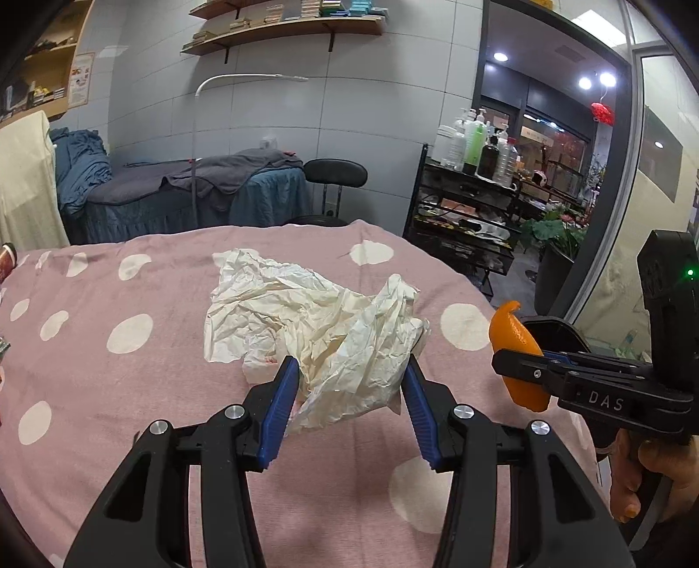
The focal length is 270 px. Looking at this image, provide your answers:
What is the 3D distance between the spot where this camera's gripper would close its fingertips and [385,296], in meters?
0.038

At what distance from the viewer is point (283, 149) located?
1.314 metres

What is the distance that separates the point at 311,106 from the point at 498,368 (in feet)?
4.809

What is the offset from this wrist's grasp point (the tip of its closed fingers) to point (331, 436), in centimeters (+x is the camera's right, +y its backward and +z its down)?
(-1.6, -6.9, 8.4)

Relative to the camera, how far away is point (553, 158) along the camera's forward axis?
3.090 m

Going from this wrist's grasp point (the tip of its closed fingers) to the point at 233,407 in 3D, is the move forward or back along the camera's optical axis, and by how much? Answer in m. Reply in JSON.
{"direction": "back", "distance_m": 0.055}

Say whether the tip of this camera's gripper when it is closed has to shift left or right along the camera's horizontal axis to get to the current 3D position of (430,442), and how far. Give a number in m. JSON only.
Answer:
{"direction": "right", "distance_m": 0.024}

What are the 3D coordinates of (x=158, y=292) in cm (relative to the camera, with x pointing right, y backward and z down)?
(-25.9, -29.5, -0.1)

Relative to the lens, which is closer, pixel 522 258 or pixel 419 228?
pixel 419 228

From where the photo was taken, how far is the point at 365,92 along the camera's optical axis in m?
1.060

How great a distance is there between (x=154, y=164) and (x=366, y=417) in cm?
207.7

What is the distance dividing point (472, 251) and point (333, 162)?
833 mm

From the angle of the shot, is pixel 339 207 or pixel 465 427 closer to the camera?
pixel 465 427

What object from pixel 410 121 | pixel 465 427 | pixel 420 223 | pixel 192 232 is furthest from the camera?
pixel 410 121

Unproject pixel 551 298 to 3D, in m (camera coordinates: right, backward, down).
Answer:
(1.576, -1.684, 0.038)

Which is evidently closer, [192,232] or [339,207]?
[192,232]

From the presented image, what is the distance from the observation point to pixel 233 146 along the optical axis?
1.357 metres

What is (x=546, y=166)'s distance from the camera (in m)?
3.120

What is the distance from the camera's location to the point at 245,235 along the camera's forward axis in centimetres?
42.9

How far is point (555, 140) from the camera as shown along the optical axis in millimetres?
2943

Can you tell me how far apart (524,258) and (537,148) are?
6.866 feet

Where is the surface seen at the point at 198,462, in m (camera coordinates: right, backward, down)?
(-0.047, -0.061, 0.052)

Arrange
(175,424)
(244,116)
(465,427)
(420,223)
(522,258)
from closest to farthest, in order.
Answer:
(465,427), (175,424), (420,223), (244,116), (522,258)

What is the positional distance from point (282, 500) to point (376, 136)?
4.596 feet

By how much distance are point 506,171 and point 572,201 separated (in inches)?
154.10

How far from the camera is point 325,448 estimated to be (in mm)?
186

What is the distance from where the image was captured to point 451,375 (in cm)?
24.3
